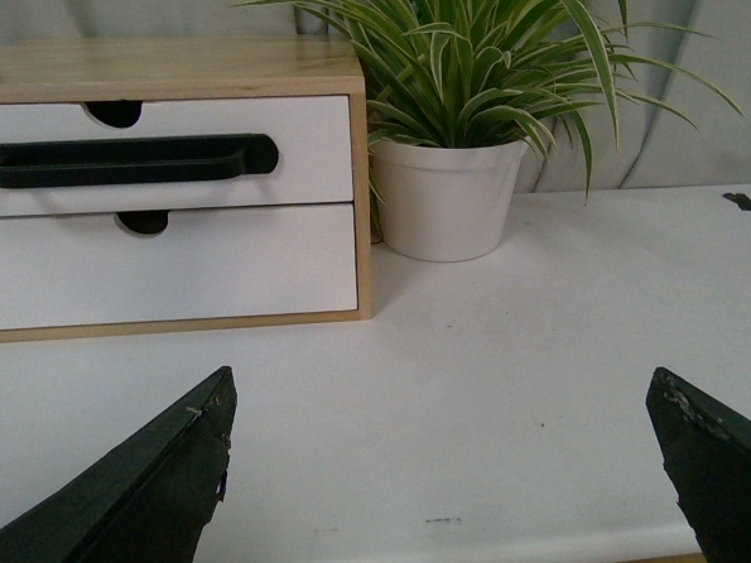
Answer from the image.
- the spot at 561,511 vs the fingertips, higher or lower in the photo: lower
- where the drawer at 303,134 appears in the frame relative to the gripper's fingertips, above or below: above
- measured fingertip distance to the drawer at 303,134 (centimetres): 28.9
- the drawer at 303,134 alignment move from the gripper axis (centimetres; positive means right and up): -7.1, -2.8
